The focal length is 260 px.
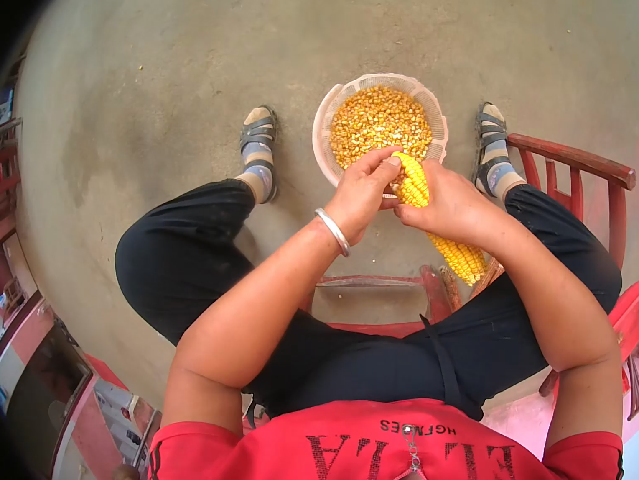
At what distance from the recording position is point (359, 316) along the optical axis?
0.813m

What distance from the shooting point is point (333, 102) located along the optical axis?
0.487 metres

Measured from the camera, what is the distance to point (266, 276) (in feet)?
0.807

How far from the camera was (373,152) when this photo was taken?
30.4 centimetres

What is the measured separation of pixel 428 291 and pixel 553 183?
16.41 inches

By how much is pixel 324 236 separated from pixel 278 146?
1.472 ft

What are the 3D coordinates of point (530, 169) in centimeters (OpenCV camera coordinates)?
(54.3, -19.2, 48.3)

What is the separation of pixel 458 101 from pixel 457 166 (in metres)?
0.174

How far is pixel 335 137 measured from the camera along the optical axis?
556 mm

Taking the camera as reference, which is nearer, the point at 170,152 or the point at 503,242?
the point at 503,242

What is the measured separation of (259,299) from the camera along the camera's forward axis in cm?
23.4

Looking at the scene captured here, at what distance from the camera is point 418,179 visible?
11.02 inches

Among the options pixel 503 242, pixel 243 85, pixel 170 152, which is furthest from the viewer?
pixel 170 152

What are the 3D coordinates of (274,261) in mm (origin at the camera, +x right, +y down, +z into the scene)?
(-44, 21, 252)

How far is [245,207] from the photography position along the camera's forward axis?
44.5cm

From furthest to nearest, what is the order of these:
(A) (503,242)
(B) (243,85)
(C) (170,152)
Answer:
(C) (170,152)
(B) (243,85)
(A) (503,242)

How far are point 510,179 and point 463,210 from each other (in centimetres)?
34.5

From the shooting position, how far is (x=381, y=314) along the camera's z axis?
811 millimetres

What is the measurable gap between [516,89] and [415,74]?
288 mm

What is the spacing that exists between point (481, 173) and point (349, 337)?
491 millimetres

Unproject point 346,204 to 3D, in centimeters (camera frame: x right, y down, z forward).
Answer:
(2.7, -3.5, 25.5)

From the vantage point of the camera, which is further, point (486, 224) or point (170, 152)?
point (170, 152)

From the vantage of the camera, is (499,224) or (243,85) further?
(243,85)
